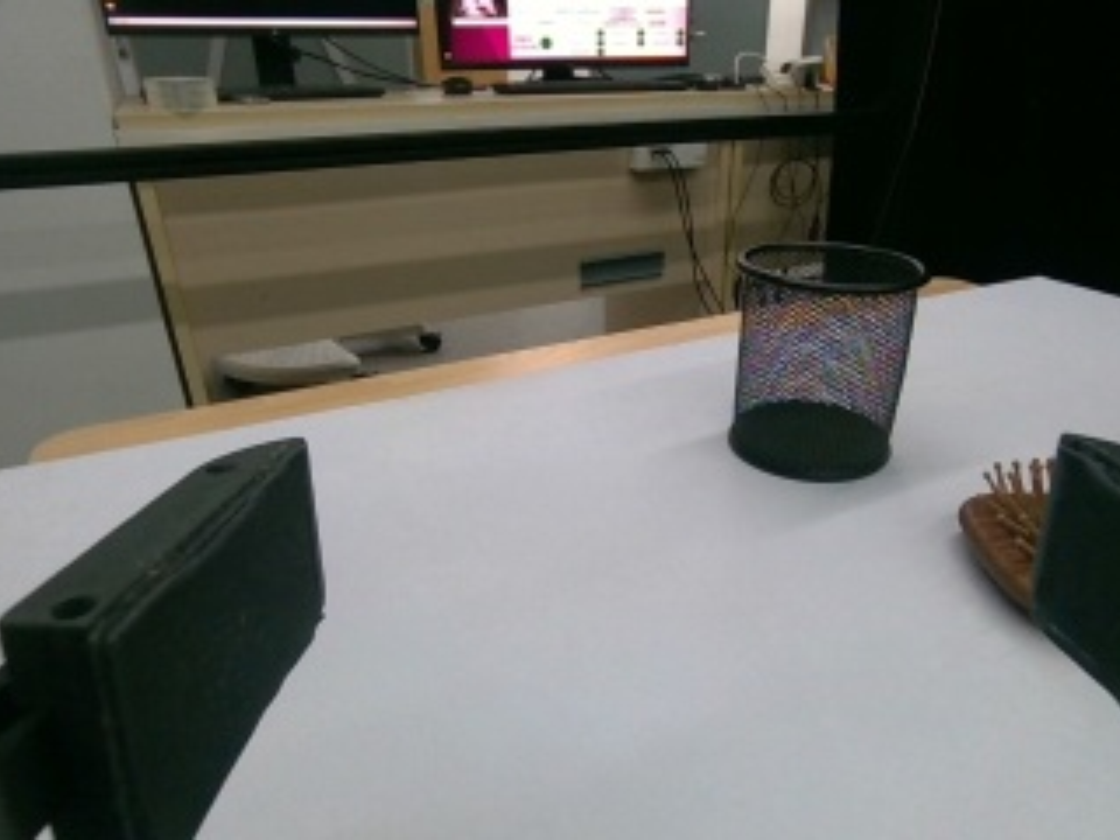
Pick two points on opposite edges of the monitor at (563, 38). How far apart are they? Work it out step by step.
Physical size: about 59.2 cm
Edges: (439, 38), (687, 38)
Size in pixels = 687 - 439 = 248 px
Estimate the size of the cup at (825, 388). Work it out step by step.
Physical size: about 12.6 cm
Edges: (820, 481), (834, 244)
Size in pixels = sqrt((834 - 820)^2 + (481 - 244)^2) = 237 px
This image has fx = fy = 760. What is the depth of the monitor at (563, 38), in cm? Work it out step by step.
Depth = focal length * physical size / size in pixels = 760 * 59.2 / 248 = 181.4 cm
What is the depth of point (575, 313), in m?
2.478
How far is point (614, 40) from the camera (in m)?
1.772
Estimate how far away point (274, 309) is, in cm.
141.6
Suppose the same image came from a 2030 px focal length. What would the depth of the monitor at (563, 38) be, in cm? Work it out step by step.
Depth = focal length * physical size / size in pixels = 2030 * 59.2 / 248 = 484.6 cm
